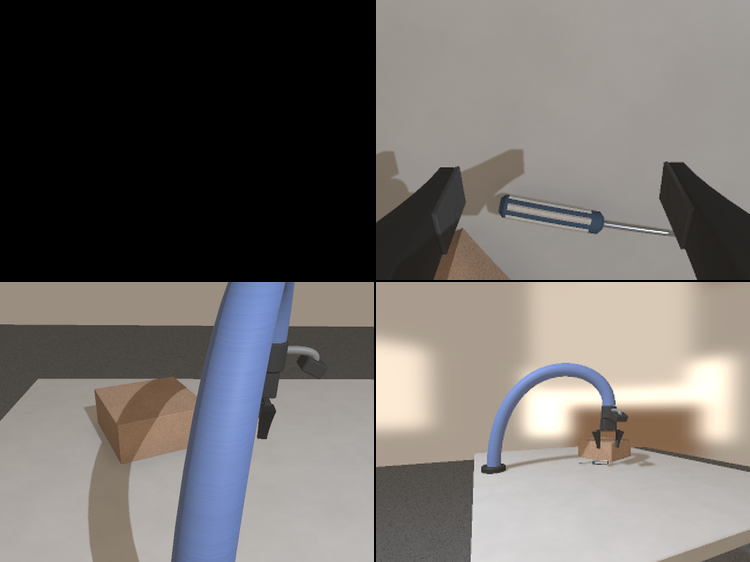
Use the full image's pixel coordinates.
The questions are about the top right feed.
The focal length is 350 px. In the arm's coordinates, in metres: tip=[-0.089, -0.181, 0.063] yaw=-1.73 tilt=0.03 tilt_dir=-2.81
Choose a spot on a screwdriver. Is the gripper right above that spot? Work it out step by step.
Screwdriver: at (564, 216)
Spot straight below the gripper: (558, 106)
Error right in the picture ≈ 0.002 m
Error up in the picture ≈ -0.069 m
Picture right, in the arm's axes = (cos(yaw), sin(yaw)) = (cos(-1.73), sin(-1.73)) = (-0.159, -0.987)
Picture up, in the arm's axes = (-sin(yaw), cos(yaw)) = (0.987, -0.159)
Move = error right · picture right + error up · picture up = 0.002 · (-0.159, -0.987) + (-0.069) · (0.987, -0.159) = (-0.068, 0.009) m
New position = tip + move = (-0.089, -0.181) + (-0.068, 0.009) = (-0.157, -0.172) m
Length of the move = √((-0.068)² + 0.009²) = 0.069 m
Lined up (within 0.02 m)? 0.069 ≥ 0.02, so no
